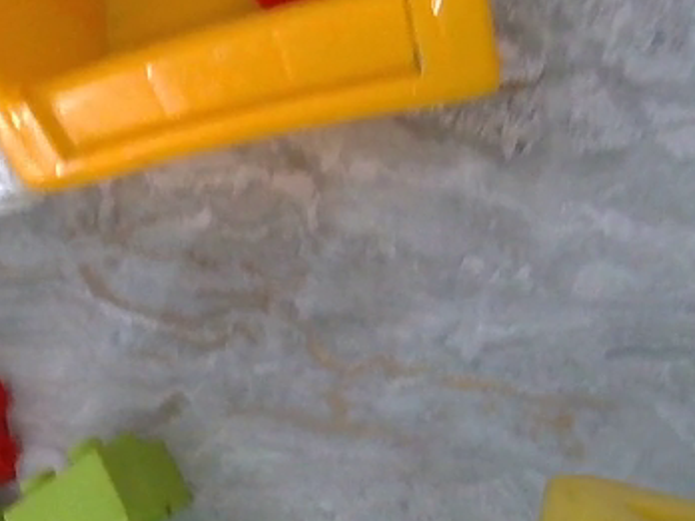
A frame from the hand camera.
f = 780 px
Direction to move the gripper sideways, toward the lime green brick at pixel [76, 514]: left.
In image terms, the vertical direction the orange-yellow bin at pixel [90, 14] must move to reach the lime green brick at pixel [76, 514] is down.
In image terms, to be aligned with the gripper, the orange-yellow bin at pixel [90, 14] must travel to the right.
